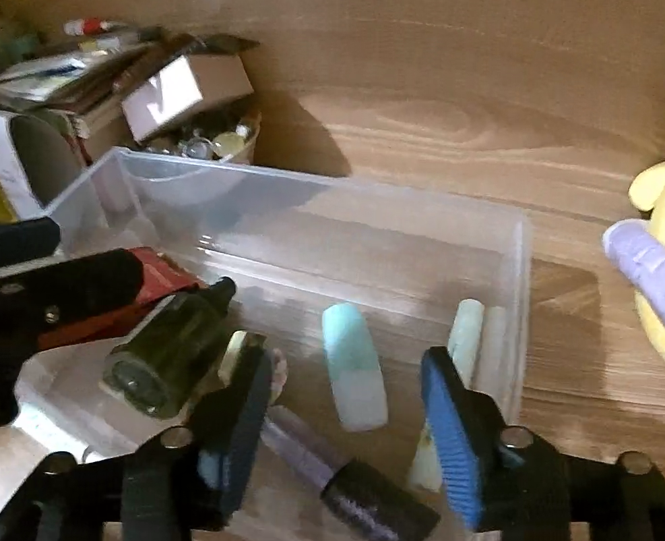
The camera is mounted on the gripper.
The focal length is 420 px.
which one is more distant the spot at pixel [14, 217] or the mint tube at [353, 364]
Comparing how far the spot at pixel [14, 217] and the mint tube at [353, 364] are from the camera, the farther is the spot at pixel [14, 217].

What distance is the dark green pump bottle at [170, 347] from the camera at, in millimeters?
The range from the camera to the dark green pump bottle at [170, 347] is 170mm.

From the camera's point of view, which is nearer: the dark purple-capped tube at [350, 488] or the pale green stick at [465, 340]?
Depth-wise, of the dark purple-capped tube at [350, 488] and the pale green stick at [465, 340], the nearer is the dark purple-capped tube.

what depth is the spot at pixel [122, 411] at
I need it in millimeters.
The picture puts the spot at pixel [122, 411] at a depth of 200mm.

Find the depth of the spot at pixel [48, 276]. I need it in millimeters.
The distance between the camera and the spot at pixel [48, 276] comes out to 97mm.

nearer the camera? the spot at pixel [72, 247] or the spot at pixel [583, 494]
Measured from the camera, the closer of the spot at pixel [72, 247] and the spot at pixel [583, 494] is the spot at pixel [583, 494].

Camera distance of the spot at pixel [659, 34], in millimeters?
As far as I can tell, the spot at pixel [659, 34] is 167mm from the camera.

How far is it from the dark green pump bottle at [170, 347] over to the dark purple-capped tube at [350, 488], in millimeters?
The distance from the dark green pump bottle at [170, 347] to the dark purple-capped tube at [350, 488] is 96mm.

